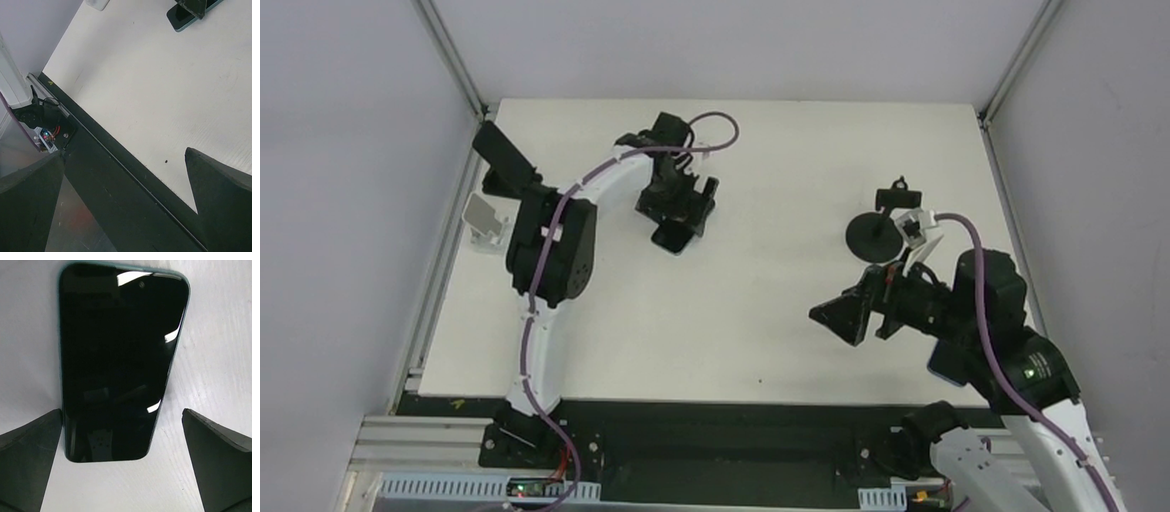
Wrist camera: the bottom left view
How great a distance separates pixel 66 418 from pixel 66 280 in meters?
0.089

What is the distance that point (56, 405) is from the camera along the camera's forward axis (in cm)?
14.6

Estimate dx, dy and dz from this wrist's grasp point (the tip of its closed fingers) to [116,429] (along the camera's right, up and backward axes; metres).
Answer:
(-0.004, -0.014, -0.010)

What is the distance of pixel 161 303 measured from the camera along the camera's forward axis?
11.5cm

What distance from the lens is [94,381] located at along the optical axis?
0.134 metres

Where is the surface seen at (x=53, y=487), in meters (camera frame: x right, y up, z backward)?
(-0.070, -0.098, -0.194)

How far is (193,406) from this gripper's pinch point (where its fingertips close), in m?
0.061

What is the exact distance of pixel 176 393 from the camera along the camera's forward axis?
0.521ft

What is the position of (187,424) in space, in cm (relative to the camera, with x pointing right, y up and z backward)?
(4.1, -2.6, -13.6)

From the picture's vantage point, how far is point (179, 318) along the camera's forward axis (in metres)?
0.121

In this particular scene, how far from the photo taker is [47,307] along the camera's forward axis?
4.45 inches

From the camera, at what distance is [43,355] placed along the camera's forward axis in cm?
12.6

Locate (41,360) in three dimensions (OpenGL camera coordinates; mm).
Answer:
(-53, 16, -128)

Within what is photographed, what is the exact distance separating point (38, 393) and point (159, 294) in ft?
0.324

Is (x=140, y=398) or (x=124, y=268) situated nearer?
(x=124, y=268)

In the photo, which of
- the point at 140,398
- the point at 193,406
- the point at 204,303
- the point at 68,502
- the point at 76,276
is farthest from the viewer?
the point at 68,502

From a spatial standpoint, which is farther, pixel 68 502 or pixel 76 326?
pixel 68 502

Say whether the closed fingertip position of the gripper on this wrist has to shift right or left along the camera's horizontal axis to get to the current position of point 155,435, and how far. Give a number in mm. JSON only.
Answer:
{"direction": "right", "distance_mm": 28}

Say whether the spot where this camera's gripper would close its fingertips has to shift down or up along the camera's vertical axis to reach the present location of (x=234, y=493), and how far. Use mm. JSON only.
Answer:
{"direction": "down", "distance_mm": 22}

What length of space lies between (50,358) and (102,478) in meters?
0.130

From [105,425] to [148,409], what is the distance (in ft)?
0.114

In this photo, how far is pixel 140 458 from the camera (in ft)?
0.594

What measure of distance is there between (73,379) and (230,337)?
10.9 cm

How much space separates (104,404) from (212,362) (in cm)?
8.4

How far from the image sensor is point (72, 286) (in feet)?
0.339

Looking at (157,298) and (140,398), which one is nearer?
(157,298)

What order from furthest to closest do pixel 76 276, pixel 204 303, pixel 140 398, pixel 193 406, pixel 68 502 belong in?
pixel 68 502 > pixel 193 406 > pixel 140 398 > pixel 204 303 > pixel 76 276
